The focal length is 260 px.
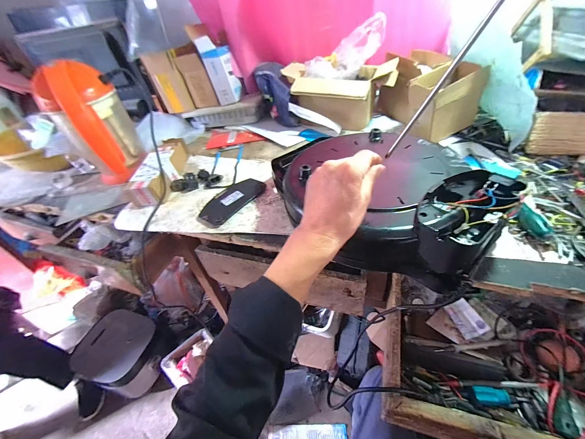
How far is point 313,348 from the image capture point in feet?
3.090

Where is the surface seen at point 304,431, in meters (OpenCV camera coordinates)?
(0.044, 0.753, 0.907)

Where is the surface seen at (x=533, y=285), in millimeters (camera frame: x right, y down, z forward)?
(354, 97, 375)

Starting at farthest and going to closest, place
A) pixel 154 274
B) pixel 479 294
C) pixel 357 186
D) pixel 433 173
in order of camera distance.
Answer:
pixel 154 274
pixel 479 294
pixel 433 173
pixel 357 186

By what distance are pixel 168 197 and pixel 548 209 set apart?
0.806 m

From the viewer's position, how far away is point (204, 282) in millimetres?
858

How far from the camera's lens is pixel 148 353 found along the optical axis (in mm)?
1026

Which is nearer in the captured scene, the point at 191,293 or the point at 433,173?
the point at 433,173

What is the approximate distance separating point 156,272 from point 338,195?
58.5cm

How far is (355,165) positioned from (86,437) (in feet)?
4.445

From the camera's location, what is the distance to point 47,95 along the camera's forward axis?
0.588 meters

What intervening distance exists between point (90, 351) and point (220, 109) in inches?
41.46

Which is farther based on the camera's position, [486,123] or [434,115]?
[486,123]

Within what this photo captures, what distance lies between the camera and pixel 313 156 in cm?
52.3

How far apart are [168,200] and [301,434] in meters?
0.914

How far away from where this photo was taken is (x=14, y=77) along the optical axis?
103.8cm

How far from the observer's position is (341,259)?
0.395m

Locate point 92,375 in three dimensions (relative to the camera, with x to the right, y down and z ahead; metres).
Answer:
(-0.778, 0.607, 0.995)

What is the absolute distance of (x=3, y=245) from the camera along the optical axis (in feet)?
3.819

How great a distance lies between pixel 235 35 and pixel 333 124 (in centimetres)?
41.4

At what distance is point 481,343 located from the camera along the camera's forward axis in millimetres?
448

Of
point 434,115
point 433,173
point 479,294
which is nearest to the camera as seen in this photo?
point 433,173

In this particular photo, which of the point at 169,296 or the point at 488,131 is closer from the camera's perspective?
the point at 488,131
